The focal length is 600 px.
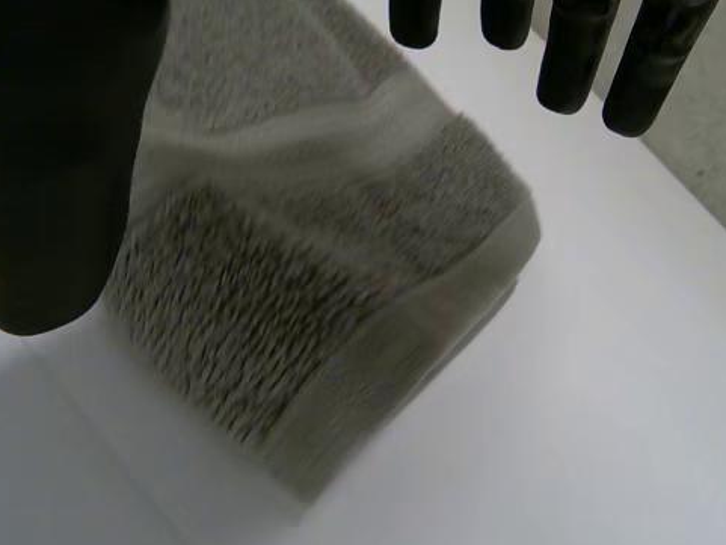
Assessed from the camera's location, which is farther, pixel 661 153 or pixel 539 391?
pixel 661 153

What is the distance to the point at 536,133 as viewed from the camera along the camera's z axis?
1.479 feet

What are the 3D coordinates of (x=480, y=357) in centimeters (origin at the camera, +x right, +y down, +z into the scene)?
(5.9, 4.2, 29.7)

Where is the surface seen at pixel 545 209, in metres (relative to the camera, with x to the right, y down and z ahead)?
(0.124, -0.043, 0.399)

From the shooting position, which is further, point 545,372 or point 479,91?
point 479,91

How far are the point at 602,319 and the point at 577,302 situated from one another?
2.0cm

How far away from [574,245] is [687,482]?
0.156m

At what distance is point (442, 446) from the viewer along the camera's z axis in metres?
0.258

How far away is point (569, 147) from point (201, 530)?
0.390 metres

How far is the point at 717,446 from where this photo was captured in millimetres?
344

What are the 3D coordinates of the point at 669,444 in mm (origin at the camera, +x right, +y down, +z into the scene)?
(171, 96, 325)

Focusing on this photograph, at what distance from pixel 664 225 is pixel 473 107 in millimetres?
187

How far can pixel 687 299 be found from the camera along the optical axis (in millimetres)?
421

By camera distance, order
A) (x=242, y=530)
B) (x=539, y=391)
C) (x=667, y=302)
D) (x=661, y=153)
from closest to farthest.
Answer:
(x=242, y=530), (x=539, y=391), (x=667, y=302), (x=661, y=153)

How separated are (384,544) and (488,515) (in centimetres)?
5.2

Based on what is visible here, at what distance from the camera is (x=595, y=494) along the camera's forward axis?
284 mm

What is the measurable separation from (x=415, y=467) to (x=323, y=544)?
0.170 feet

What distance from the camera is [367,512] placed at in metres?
0.225

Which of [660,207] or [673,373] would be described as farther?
[660,207]

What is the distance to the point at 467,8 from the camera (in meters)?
0.509

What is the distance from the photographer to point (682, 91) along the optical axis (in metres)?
0.513

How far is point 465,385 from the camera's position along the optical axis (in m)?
0.282

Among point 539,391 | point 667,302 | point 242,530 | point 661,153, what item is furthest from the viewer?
point 661,153
